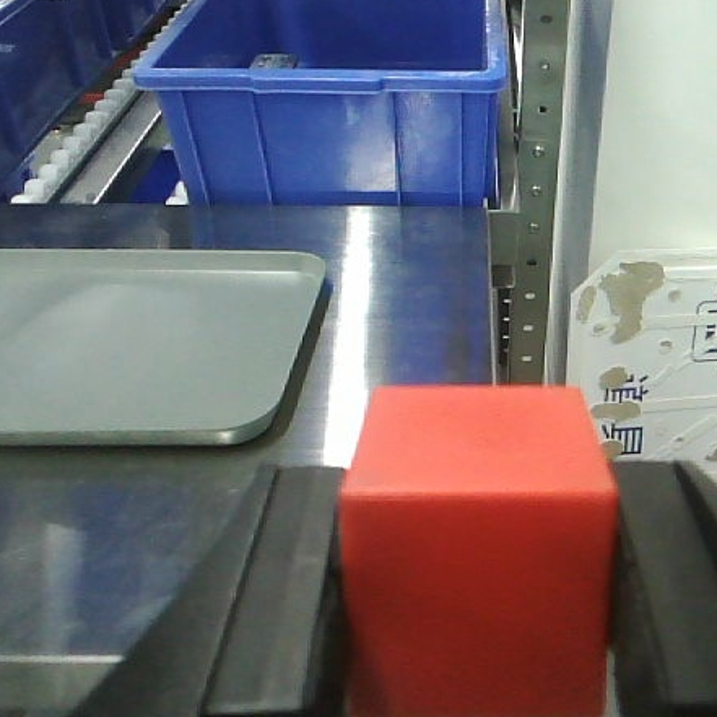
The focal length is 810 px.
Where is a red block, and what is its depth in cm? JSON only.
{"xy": [480, 490], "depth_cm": 8.7}
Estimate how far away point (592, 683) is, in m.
0.10
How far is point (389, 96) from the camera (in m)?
0.76
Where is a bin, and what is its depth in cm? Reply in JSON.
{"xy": [382, 116], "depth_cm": 77.4}
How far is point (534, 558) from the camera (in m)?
0.09
